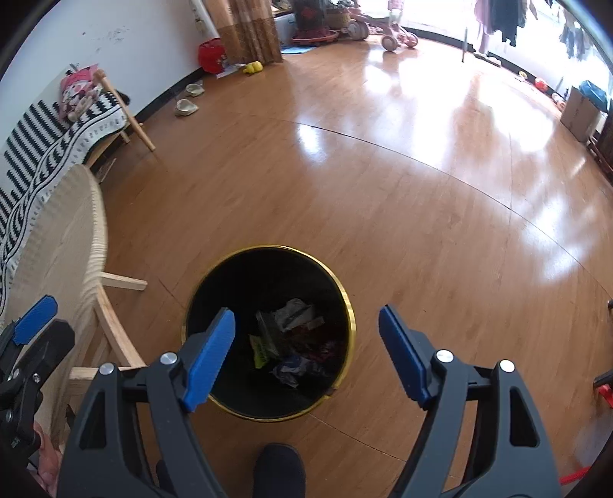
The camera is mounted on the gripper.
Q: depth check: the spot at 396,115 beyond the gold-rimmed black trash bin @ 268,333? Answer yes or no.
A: Yes.
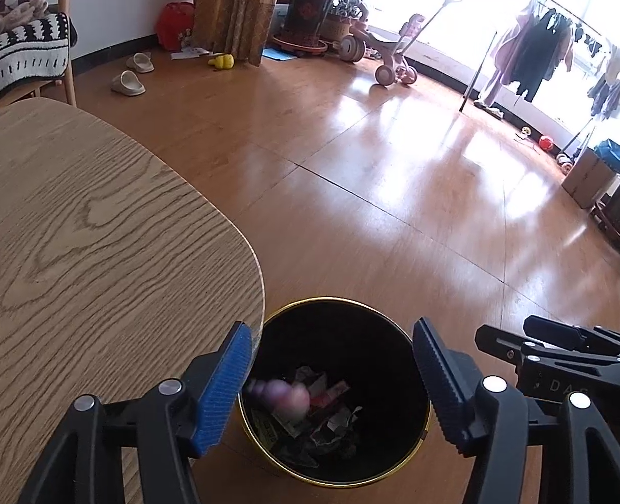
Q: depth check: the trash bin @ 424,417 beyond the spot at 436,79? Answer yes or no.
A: No.
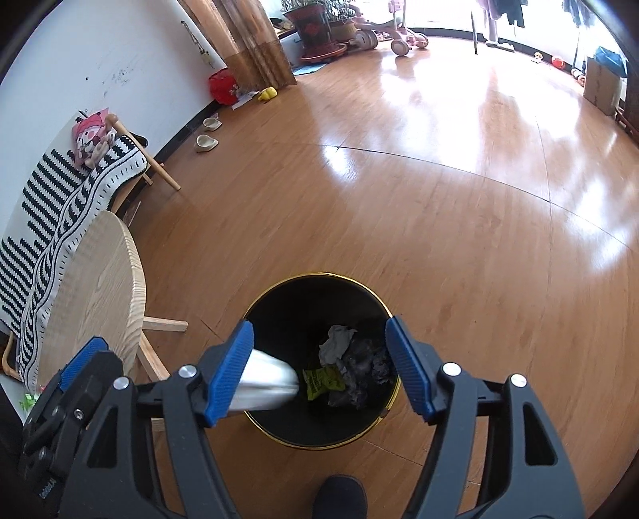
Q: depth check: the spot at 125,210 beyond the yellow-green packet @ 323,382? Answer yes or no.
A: Yes.
